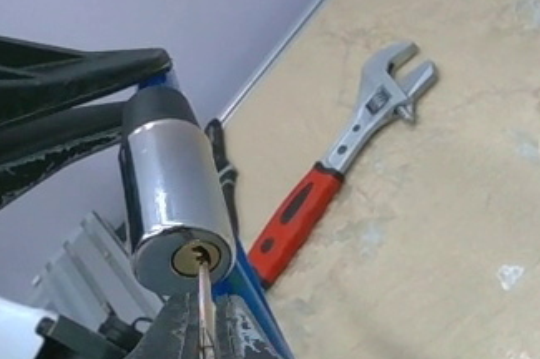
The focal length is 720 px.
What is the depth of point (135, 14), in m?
0.697
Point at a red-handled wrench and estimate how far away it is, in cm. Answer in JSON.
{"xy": [389, 95], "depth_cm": 56.9}
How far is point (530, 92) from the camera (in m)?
0.502
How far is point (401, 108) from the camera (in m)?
0.558
